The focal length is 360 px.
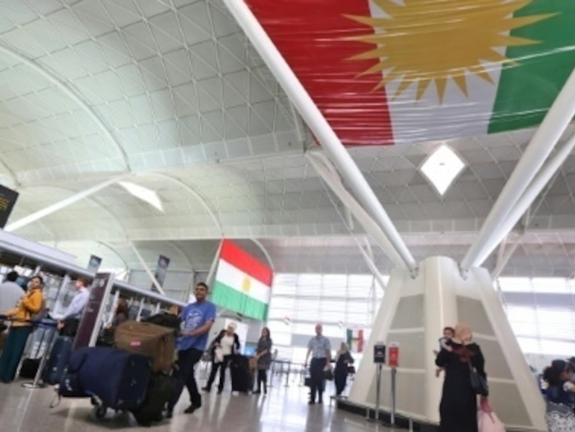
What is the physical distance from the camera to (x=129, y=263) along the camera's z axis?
117ft

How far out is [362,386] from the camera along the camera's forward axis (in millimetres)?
8418

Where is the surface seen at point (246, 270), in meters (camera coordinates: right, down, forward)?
(-3.11, 4.07, 27.52)

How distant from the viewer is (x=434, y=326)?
8033 mm

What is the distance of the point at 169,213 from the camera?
84.9 feet

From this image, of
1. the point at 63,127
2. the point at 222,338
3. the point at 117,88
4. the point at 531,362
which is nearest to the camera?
the point at 222,338

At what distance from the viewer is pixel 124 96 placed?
1565 centimetres

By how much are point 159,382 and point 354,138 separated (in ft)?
19.2

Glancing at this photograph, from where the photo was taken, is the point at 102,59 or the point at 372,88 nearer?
the point at 372,88

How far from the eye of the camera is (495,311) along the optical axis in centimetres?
894

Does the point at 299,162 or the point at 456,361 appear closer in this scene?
the point at 456,361

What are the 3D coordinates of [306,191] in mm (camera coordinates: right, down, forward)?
(1069, -1387, 20857)

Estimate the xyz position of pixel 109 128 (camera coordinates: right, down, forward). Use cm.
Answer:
(-844, -414, 1731)

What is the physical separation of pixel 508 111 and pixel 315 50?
3.86 m

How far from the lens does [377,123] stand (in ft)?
23.5

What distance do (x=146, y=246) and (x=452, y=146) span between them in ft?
86.9

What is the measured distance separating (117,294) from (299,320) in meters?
21.4

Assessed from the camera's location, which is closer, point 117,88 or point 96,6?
point 96,6

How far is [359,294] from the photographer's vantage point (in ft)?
98.7

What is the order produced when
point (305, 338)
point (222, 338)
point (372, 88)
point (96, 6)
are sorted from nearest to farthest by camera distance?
point (372, 88), point (222, 338), point (96, 6), point (305, 338)

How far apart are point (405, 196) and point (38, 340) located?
17043 mm

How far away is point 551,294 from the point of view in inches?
1024

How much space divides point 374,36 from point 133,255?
33.9 metres
